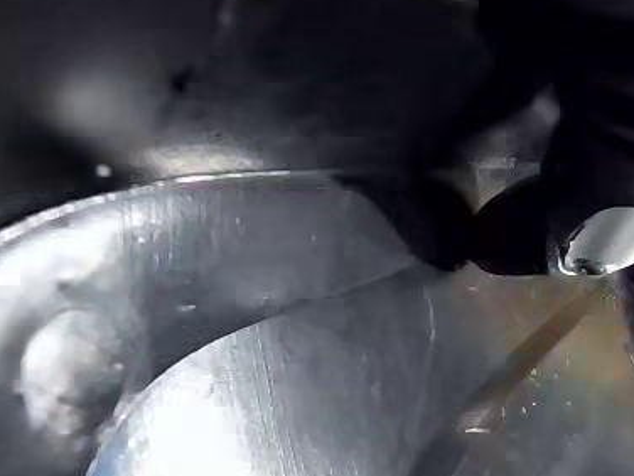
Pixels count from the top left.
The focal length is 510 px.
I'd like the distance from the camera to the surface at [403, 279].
around 4.0 inches
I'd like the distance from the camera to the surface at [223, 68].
around 3.7 inches
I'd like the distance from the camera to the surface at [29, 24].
around 2.9 inches
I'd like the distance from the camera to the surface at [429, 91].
around 4.1 inches
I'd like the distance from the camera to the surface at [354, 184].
around 4.6 inches
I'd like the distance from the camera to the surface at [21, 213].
around 3.8 inches
